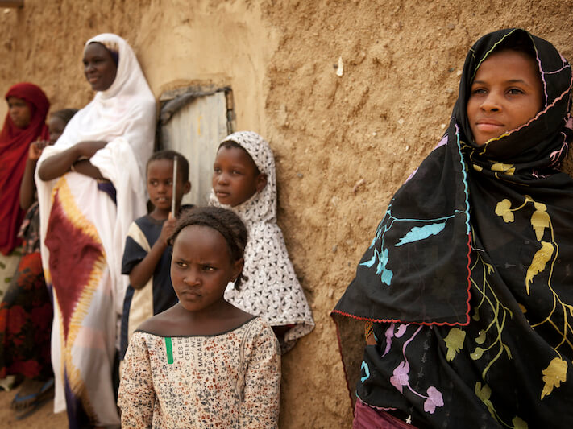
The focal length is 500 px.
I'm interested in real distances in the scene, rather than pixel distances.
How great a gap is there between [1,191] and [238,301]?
9.73ft

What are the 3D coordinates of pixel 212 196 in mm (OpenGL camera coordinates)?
(-437, 105, -2978)

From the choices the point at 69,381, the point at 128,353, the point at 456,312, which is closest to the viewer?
the point at 456,312

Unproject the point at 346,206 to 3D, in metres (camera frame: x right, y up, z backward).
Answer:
(0.29, 0.04, -2.42)

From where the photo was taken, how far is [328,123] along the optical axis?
2535 millimetres

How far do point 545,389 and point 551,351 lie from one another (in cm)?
11

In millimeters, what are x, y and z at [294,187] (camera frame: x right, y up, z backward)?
(44, 143, -2709)

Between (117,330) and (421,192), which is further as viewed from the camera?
(117,330)

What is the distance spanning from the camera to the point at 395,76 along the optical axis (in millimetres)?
2250

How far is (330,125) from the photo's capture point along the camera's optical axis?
2.52 m

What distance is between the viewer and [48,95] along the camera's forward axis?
508 cm

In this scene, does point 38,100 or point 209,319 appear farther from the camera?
point 38,100

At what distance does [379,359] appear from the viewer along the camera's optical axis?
1656 mm

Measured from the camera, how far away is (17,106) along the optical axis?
14.6ft

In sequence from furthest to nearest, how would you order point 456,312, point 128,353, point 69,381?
point 69,381, point 128,353, point 456,312

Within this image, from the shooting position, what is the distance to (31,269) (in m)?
3.98

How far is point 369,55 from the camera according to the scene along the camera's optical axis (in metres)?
2.35

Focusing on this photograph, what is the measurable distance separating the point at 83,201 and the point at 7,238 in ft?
4.11

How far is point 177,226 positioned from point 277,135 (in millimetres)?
941

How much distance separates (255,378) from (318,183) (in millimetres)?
1036

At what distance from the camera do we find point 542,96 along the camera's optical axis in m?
1.56

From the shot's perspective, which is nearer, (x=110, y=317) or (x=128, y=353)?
(x=128, y=353)

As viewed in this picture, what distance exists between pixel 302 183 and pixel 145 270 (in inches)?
39.5
